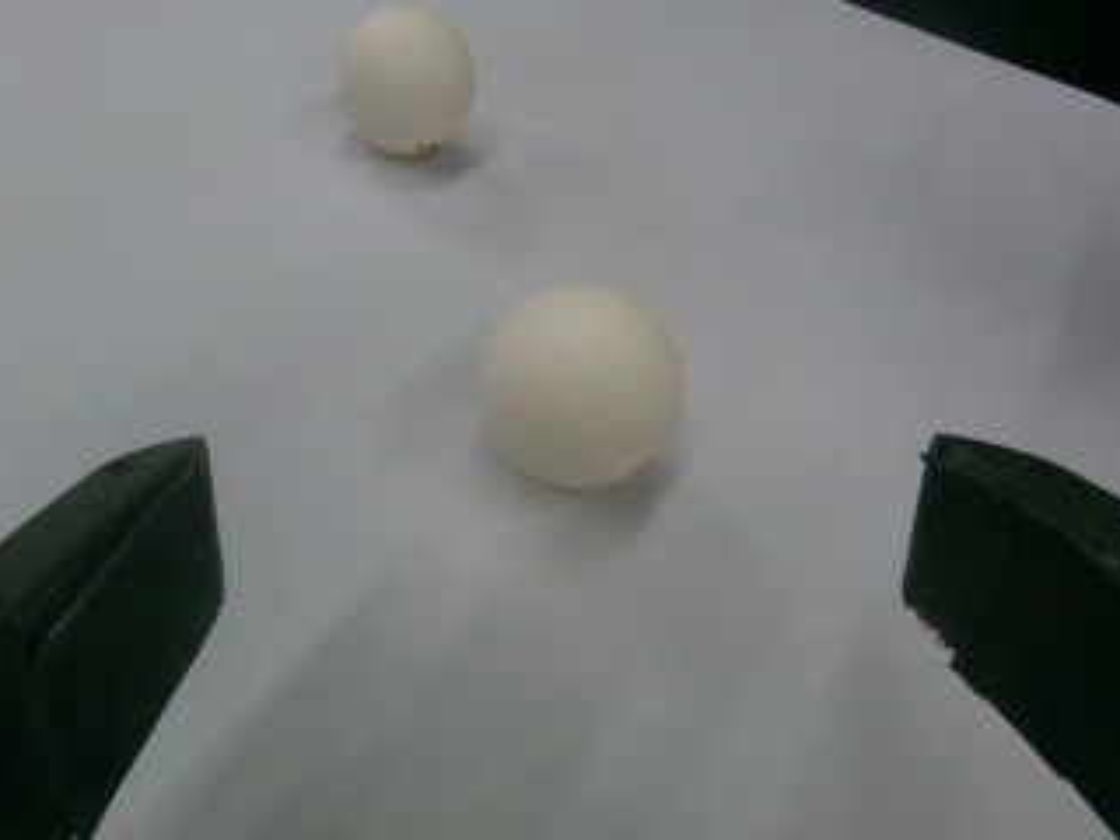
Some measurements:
Distance from camera: which is greater, the white ball @ (407, 61) or the small cream-white smooth ball @ (582, 369)?
the white ball
Please work out how wide the small cream-white smooth ball @ (582, 369) is.
about 3.7 centimetres
How far is the small cream-white smooth ball @ (582, 369) to the white ball @ (407, 61)?
about 11.9 centimetres
